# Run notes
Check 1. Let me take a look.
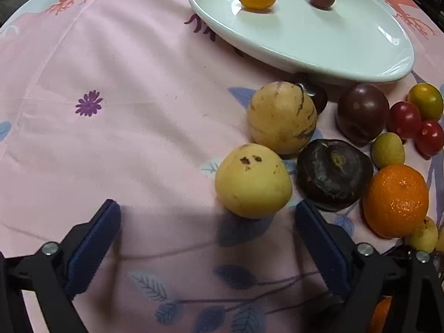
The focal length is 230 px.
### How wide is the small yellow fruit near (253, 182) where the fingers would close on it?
35 millimetres.

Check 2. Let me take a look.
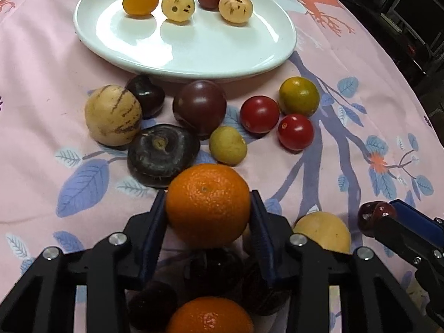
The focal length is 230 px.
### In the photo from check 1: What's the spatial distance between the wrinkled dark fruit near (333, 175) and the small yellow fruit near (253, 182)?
49 millimetres.

